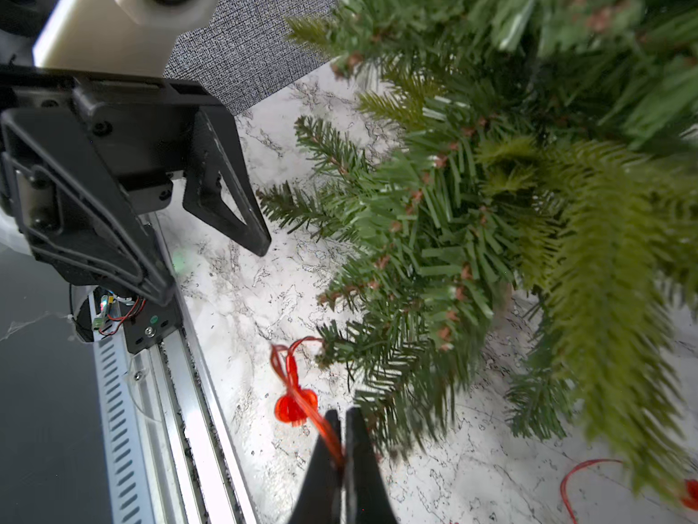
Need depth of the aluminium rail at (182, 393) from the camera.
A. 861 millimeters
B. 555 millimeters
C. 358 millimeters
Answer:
C. 358 millimeters
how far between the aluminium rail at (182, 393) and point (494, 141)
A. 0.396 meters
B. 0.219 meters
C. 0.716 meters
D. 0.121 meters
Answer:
A. 0.396 meters
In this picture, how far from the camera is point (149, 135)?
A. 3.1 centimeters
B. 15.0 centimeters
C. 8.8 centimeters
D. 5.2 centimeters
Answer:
B. 15.0 centimeters
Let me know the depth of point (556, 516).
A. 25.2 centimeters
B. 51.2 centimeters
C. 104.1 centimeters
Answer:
A. 25.2 centimeters
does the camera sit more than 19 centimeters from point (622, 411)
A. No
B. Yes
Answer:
A. No
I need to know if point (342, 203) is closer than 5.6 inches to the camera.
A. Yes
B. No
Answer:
B. No
